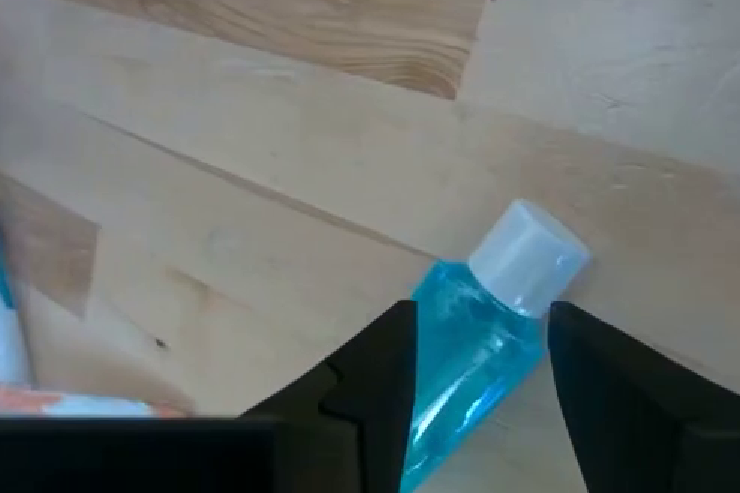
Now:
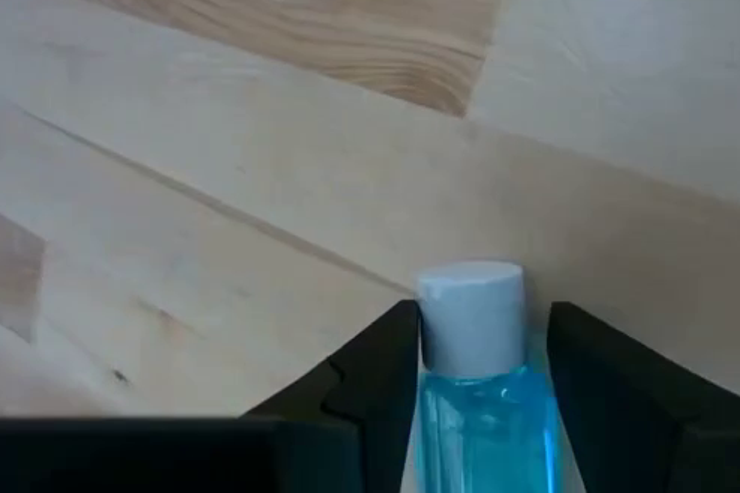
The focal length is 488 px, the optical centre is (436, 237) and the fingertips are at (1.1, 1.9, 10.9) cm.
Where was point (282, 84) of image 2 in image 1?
[307, 81]
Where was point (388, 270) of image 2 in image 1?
[407, 237]
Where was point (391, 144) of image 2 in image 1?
[397, 125]
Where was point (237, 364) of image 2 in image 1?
[267, 326]
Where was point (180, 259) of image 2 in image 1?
[219, 237]
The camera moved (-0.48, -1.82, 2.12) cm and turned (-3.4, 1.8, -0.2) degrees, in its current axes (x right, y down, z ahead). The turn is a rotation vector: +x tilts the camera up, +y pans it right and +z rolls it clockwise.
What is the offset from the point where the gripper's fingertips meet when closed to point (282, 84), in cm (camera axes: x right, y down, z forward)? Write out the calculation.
In image 1: (307, 81)
Lens distortion: small
Without the rotation = (307, 81) rotated by (3.4, -1.8, 0.2) degrees = (288, 46)
Disparity in y = 46 - 84 = -38 px
Pixels from centre = 46 - 237 = -191 px
Depth = (focal length * move down - pixels from centre * move ahead) / disparity = (488 * (-1.82) - (-191) * 2.12) / (-38) = (-888.16 - (-404.92)) / (-38) = -483.24 / (-38) = 12.7 cm
Right of the camera = (x - centre x) * depth / focal length = (282 - 436) * 12.7 / 488 = -4.0 cm
Down from the camera = (y - centre y) * depth / focal length = (84 - 237) * 12.7 / 488 = -4.0 cm
From the fingertips = (right, down, depth) - fingertips = (-4.0, -4.0, 12.7) - (1.1, 1.9, 10.9) = (-5.1, -5.9, 1.8) cm
Would closing now pinch that exact spot? no
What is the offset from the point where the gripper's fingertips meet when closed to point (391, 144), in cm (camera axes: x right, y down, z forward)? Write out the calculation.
In image 1: (397, 125)
Lens distortion: small
Without the rotation = (397, 125) rotated by (3.4, -1.8, 0.2) degrees = (381, 93)
Disparity in y = 93 - 144 = -51 px
Pixels from centre = 93 - 237 = -144 px
Depth = (focal length * move down - pixels from centre * move ahead) / disparity = (488 * (-1.82) - (-144) * 2.12) / (-51) = (-888.16 - (-305.28)) / (-51) = -582.88 / (-51) = 11.4 cm
Right of the camera = (x - centre x) * depth / focal length = (391 - 436) * 11.4 / 488 = -1.1 cm
Down from the camera = (y - centre y) * depth / focal length = (144 - 237) * 11.4 / 488 = -2.2 cm
From the fingertips = (right, down, depth) - fingertips = (-1.1, -2.2, 11.4) - (1.1, 1.9, 10.9) = (-2.2, -4.1, 0.5) cm
Would closing now pinch that exact spot? no
